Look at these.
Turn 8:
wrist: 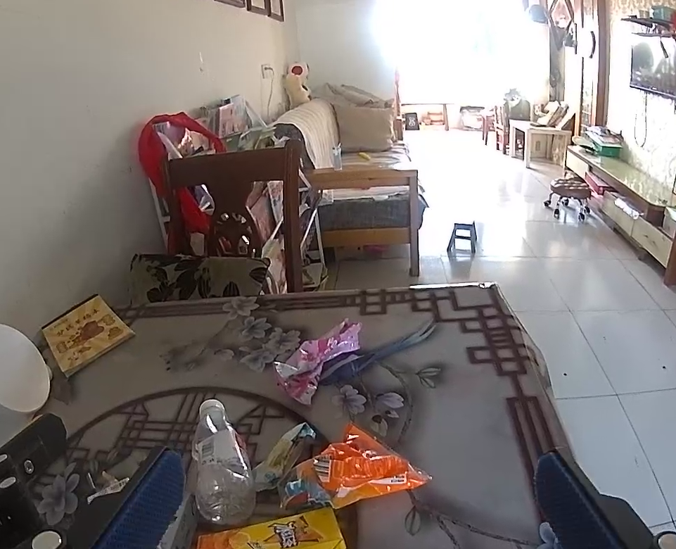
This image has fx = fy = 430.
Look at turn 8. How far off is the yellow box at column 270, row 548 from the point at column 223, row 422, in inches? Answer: 7
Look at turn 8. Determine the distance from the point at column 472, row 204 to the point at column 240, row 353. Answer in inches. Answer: 115
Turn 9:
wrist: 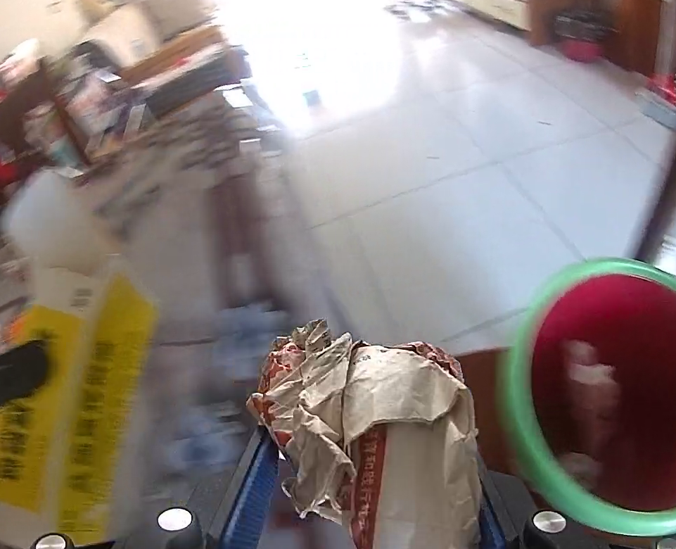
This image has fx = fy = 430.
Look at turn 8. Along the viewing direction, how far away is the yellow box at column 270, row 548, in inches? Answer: 12
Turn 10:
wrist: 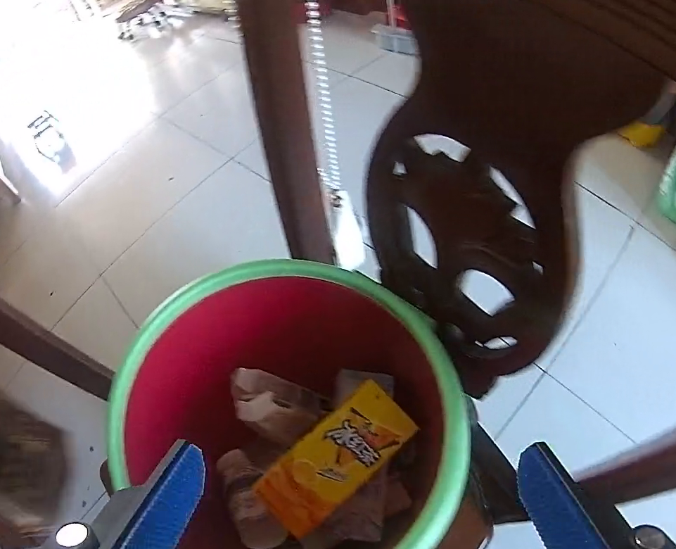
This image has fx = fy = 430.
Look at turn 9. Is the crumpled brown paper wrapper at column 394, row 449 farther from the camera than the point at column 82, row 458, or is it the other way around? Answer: point at column 82, row 458
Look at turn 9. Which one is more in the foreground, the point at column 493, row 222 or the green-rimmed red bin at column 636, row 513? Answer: green-rimmed red bin at column 636, row 513
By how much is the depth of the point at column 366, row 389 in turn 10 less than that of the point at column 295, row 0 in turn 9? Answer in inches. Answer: 135
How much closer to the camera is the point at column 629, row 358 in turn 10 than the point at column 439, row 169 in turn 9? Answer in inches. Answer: 26
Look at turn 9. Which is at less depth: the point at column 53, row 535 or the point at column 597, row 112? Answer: point at column 53, row 535
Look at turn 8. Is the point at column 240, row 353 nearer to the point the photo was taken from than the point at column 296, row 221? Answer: yes
